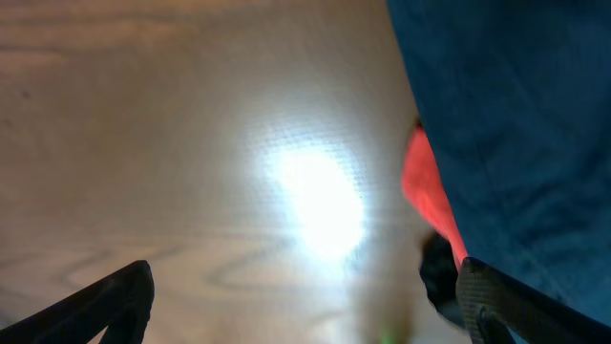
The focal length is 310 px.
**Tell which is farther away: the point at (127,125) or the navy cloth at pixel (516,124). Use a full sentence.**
Of the two, the point at (127,125) and the navy cloth at pixel (516,124), the farther is the point at (127,125).

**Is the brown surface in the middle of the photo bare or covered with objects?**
Bare

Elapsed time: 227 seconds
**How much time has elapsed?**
227 seconds

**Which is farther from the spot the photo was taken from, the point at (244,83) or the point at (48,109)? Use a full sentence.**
For the point at (244,83) versus the point at (48,109), the deeper object is the point at (48,109).

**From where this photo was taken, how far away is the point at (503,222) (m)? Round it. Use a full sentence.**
The camera sees the point at (503,222) at a depth of 0.19 m.

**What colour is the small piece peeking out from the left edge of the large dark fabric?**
Red

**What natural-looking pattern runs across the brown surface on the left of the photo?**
Woodgrain

